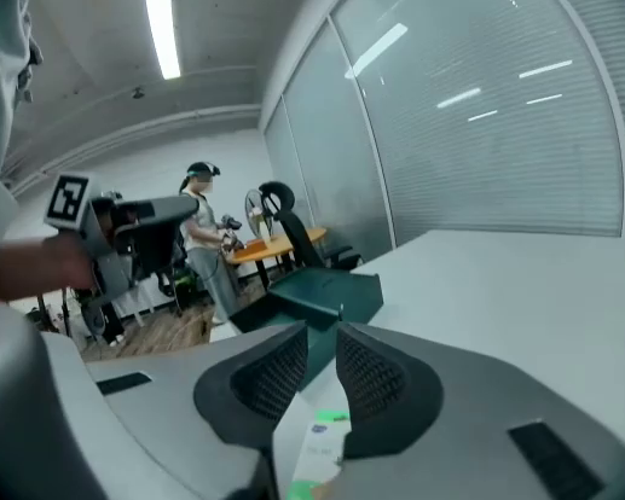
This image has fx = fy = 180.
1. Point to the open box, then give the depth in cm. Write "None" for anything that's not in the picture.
column 320, row 292, 39.5 cm
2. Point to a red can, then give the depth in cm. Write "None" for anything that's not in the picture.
None
